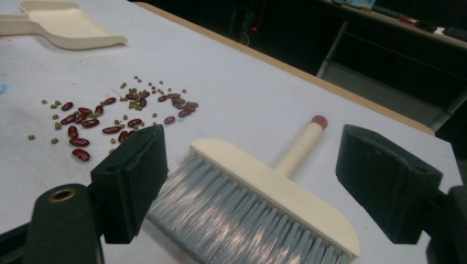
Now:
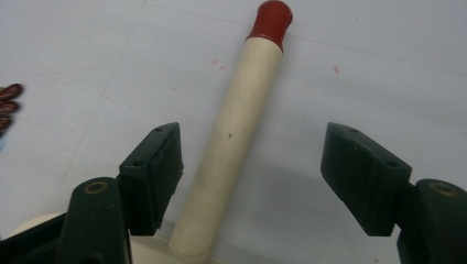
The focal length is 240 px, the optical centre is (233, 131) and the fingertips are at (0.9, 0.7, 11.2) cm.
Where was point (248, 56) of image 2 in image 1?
[309, 127]
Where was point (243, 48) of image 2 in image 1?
[307, 125]
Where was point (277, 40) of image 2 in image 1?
[322, 127]
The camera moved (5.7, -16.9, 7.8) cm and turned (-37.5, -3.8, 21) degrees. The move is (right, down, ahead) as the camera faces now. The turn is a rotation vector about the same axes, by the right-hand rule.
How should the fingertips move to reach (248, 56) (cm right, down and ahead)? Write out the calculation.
In image 1: (309, 127)
Lens distortion: small
With the camera's turn undone = (309, 127) rotated by (37.5, 3.8, -21) degrees = (311, -105)
Parallax in y = -105 − 56 = -161 px
Pixels from centre = -105 − 131 = -236 px
Depth = (focal length × move down − pixels from centre × move ahead) / parallax = (240 × (-16.9) − (-236) × 7.8) / (-161) = (-4056 − (-1840.8)) / (-161) = -2215.2 / (-161) = 13.8 cm
Right of the camera = (x − centre x) × depth / focal length = (248 − 233) × 13.8 / 240 = 0.9 cm
Down from the camera = (y − centre y) × depth / focal length = (56 − 131) × 13.8 / 240 = -4.3 cm
Offset = (right, down, depth) − fingertips = (0.9, -4.3, 13.8) − (0.9, 0.7, 11.2) = (0.0, -5.0, 2.6) cm
Would the fingertips close on that exact spot? no
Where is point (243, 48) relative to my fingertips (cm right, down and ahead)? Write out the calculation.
In image 1: (307, 125)
Lens distortion: small
With the camera's turn undone = (307, 125) rotated by (37.5, 3.8, -21) degrees = (307, -107)
Parallax in y = -107 − 48 = -155 px
Pixels from centre = -107 − 131 = -238 px
Depth = (focal length × move down − pixels from centre × move ahead) / parallax = (240 × (-16.9) − (-238) × 7.8) / (-155) = (-4056 − (-1856.4)) / (-155) = -2199.6 / (-155) = 14.2 cm
Right of the camera = (x − centre x) × depth / focal length = (243 − 233) × 14.2 / 240 = 0.6 cm
Down from the camera = (y − centre y) × depth / focal length = (48 − 131) × 14.2 / 240 = -4.9 cm
Offset = (right, down, depth) − fingertips = (0.6, -4.9, 14.2) − (0.9, 0.7, 11.2) = (-0.3, -5.6, 3.0) cm
Would the fingertips close on that exact spot? no
